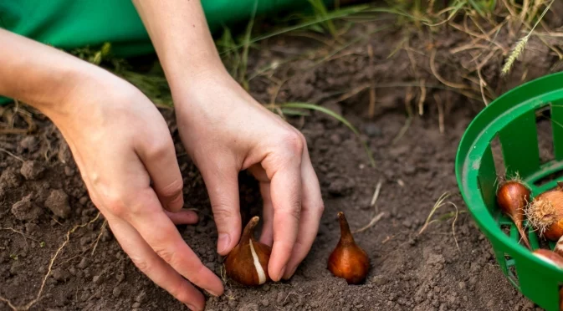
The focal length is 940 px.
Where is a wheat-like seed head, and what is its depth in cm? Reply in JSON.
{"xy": [514, 54], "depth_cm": 79.4}
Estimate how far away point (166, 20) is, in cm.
83.3
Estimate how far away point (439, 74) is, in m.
0.965
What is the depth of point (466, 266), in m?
0.803
